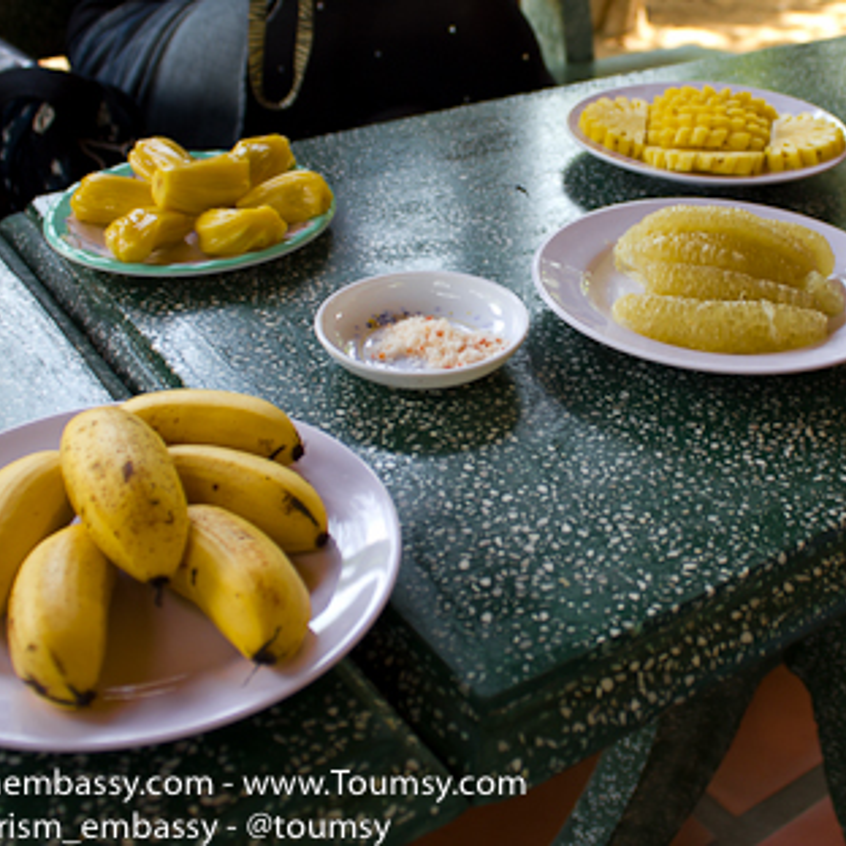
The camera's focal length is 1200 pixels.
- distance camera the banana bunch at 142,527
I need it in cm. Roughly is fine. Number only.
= 46
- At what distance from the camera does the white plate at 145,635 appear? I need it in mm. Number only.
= 470
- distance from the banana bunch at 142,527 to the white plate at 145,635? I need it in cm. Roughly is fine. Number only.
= 5
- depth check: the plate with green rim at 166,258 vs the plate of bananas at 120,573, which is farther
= plate with green rim
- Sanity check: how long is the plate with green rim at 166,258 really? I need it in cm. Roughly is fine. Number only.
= 18
